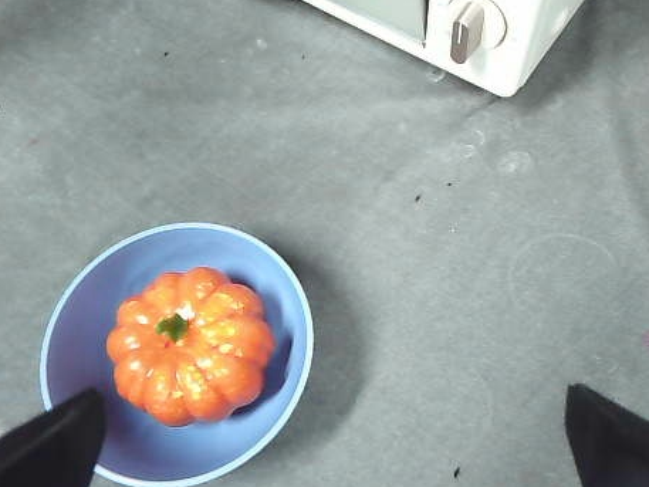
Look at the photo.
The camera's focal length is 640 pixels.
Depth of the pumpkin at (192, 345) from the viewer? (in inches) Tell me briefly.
12.4 in, roughly.
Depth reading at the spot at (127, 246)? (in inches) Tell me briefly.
13.6 in, roughly.
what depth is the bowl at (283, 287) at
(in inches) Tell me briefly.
Depth: 13.5 in.
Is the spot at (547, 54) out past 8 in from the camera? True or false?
True
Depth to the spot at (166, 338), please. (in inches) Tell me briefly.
About 12.5 in.
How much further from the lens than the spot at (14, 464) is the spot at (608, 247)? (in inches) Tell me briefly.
11.3 in, approximately.
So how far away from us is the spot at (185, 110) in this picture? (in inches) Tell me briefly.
Maybe 17.6 in.
